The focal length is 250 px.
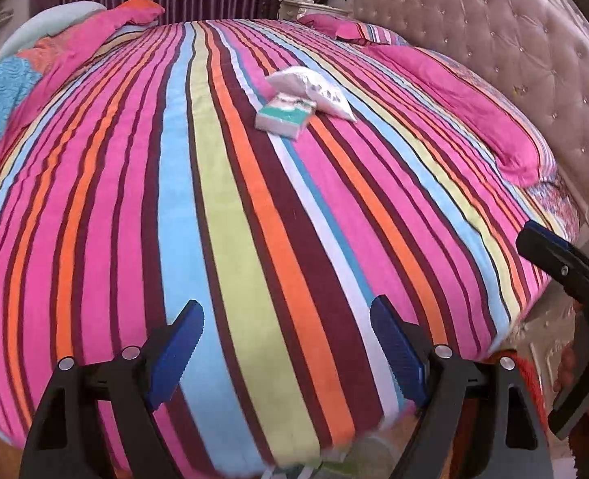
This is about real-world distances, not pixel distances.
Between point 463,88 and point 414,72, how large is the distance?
16.7cm

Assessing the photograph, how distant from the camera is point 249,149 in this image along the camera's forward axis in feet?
0.779

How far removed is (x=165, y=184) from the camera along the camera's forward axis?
0.194m

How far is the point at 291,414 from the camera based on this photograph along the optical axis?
0.404 feet

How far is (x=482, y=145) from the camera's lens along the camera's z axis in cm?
40.3

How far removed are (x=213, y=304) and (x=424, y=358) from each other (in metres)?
0.123

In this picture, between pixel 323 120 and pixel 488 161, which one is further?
pixel 488 161

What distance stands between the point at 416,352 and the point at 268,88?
0.383 m

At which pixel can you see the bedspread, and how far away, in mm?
(246, 219), 187 mm

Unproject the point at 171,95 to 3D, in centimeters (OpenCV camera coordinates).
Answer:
(-17.9, -21.3, 28.9)

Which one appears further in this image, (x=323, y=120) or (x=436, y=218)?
(x=323, y=120)

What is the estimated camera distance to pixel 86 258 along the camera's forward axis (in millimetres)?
141

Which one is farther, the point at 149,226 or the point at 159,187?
the point at 159,187

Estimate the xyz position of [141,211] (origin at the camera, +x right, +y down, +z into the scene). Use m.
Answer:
(-0.123, -0.023, 0.173)

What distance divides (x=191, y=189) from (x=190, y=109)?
0.152 metres

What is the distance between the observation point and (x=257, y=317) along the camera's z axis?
14.8 centimetres

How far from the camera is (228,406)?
11.8cm

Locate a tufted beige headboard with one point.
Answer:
(510, 57)

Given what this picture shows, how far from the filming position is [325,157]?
25.1 centimetres
